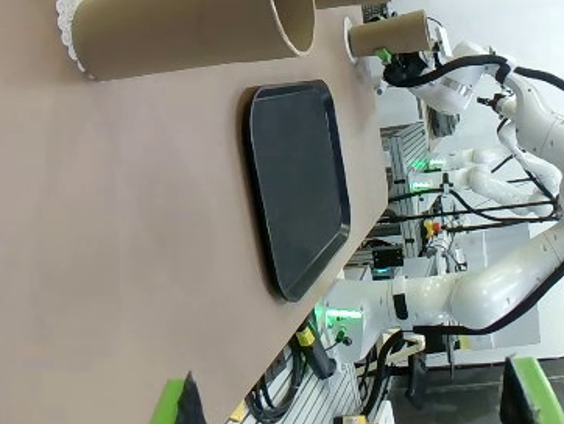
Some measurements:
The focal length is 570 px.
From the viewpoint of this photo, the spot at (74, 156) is 38 centimetres away.
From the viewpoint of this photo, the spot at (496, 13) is 360 centimetres away.
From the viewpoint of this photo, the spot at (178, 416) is 12 centimetres away.
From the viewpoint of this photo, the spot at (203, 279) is 53 centimetres away.
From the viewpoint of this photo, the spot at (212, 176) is 57 centimetres away.
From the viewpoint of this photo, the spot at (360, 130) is 126 centimetres away.
